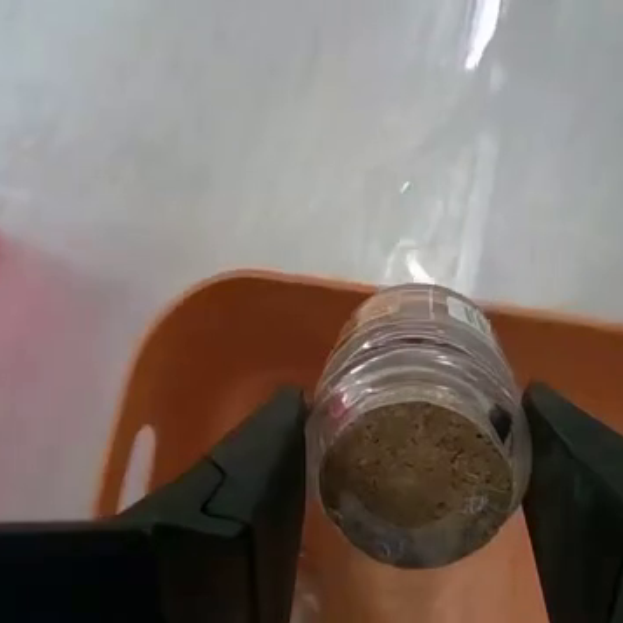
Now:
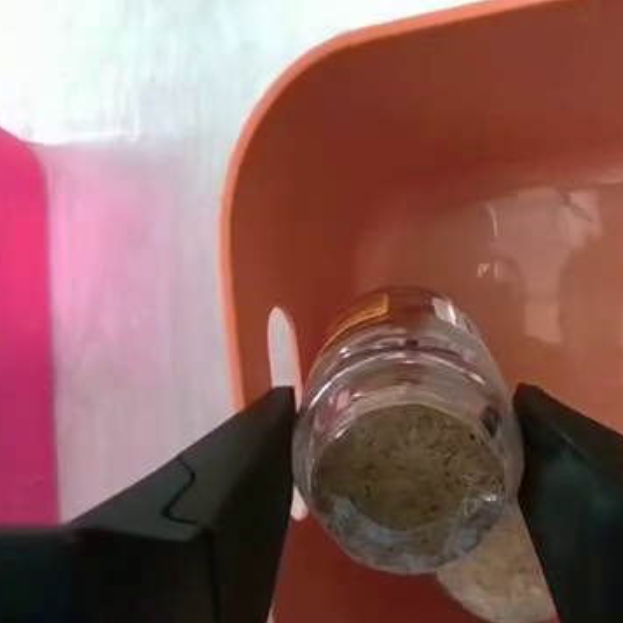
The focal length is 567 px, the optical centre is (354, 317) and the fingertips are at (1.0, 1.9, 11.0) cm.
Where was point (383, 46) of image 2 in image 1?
[284, 283]
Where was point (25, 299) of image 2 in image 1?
out of view
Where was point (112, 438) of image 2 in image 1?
out of view
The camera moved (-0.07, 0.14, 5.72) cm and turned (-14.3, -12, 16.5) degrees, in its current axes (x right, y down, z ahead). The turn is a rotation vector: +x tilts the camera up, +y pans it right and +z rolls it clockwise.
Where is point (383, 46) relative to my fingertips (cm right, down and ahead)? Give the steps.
Same point in image 1: (284, 283)
Lens distortion: small
Without the rotation = (284, 283) rotated by (14.3, 12, -16.5) degrees = (374, 143)
Parallax in y = 143 - 46 = 97 px
Pixels from centre = 143 - 317 = -174 px
Depth = (focal length × move down - pixels from centre × move ahead) / parallax = (567 × 0.14 - (-174) × 5.72) / 97 = (79.38 - (-995.28)) / 97 = 1074.66 / 97 = 11.1 cm
Right of the camera = (x - centre x) × depth / focal length = (383 - 354) × 11.1 / 567 = 0.6 cm
Down from the camera = (y - centre y) × depth / focal length = (46 - 317) × 11.1 / 567 = -5.3 cm
Offset = (right, down, depth) - fingertips = (0.6, -5.3, 11.1) - (1.0, 1.9, 11.0) = (-0.4, -7.2, 0.1) cm
Would closing now pinch that exact spot? no
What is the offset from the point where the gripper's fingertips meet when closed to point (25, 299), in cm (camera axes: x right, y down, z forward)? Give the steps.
Same point in image 1: out of view, so can't triangulate
Depth ≈ 19.3 cm
Right of the camera = (x - centre x) × depth / focal length = (25 - 354) × 19.3 / 567 = -11.2 cm
Down from the camera = (y - centre y) × depth / focal length = (299 - 317) × 19.3 / 567 = -0.6 cm
Offset = (right, down, depth) - fingertips = (-11.2, -0.6, 19.3) - (1.0, 1.9, 11.0) = (-12.2, -2.5, 8.3) cm
Would closing now pinch that exact spot? no
